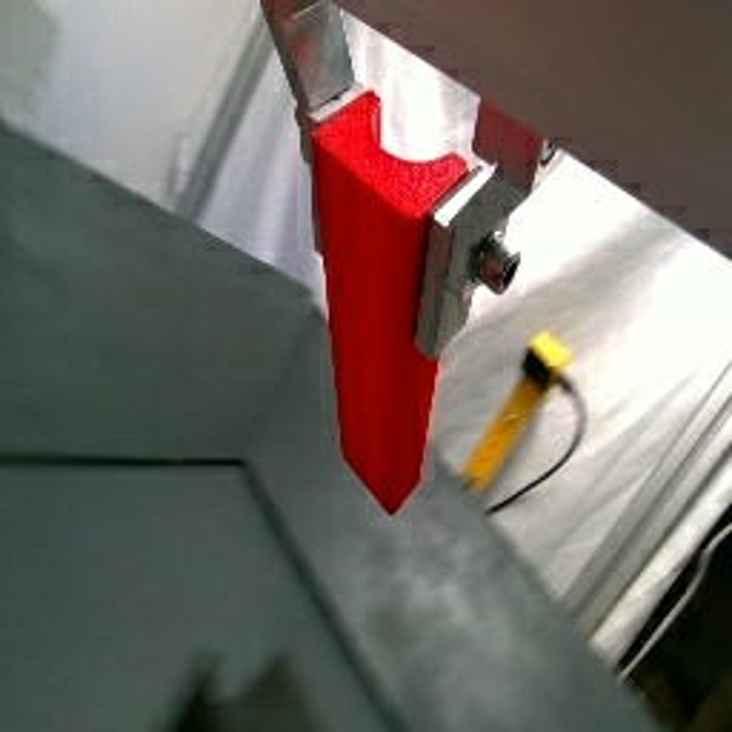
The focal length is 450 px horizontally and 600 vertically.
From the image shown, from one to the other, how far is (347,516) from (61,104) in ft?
2.563

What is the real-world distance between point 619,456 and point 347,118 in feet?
1.882

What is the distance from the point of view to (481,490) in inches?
24.21

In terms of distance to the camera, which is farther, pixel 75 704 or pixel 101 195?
pixel 101 195

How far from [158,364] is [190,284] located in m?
0.081

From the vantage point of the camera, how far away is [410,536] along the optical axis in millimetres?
530

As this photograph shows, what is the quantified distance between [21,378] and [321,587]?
324 millimetres

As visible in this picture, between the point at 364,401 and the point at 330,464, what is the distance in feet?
1.327

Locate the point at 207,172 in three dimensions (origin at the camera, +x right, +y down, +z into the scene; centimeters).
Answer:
(-32.9, -32.3, 97.8)

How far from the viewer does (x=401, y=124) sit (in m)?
0.788

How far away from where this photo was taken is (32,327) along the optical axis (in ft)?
1.227

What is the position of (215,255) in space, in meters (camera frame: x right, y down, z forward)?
(-0.172, -0.104, 0.544)

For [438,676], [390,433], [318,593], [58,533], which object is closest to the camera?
[390,433]

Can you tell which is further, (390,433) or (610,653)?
(610,653)

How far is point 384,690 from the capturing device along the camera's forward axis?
1.475ft

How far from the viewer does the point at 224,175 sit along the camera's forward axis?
3.208 ft

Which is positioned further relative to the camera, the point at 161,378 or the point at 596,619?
the point at 596,619

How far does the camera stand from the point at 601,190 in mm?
606

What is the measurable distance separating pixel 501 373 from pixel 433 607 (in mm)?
276

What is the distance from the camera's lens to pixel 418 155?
76.6cm

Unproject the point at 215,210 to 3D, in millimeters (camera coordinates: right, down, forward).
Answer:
(-311, -262, 982)

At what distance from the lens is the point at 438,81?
766mm

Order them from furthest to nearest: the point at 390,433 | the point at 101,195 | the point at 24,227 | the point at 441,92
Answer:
the point at 441,92 > the point at 101,195 > the point at 24,227 > the point at 390,433
